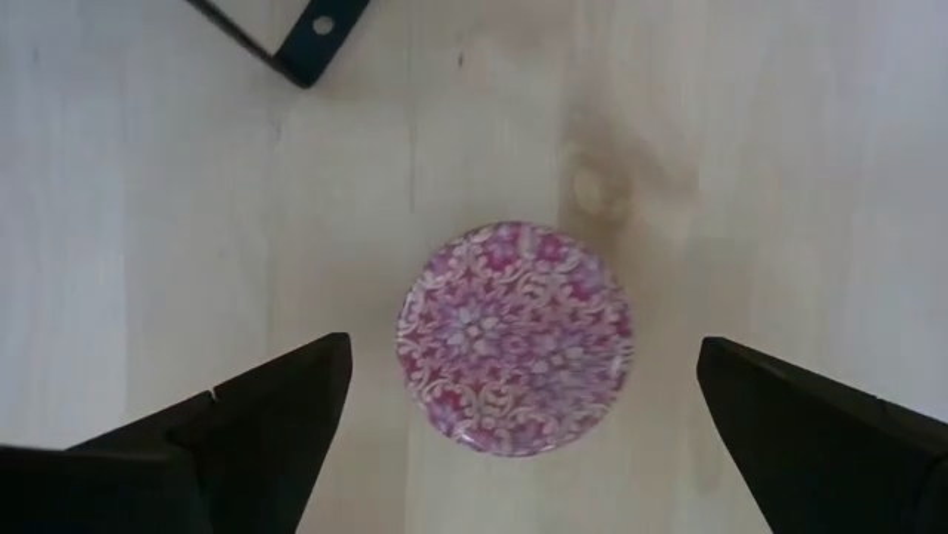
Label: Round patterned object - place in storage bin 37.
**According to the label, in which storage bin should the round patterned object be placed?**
Bin 37

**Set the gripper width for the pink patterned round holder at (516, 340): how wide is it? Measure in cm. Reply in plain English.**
Around 6.0 cm, I'd say.

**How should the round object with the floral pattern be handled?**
It should be grasped gently by opposite sides of its rim, so that its decorated surface is not scratched.

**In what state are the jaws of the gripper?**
Open and apart

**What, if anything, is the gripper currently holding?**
The gripper is not holding anything.

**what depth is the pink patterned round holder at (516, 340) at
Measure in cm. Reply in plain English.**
About 12.3 cm.

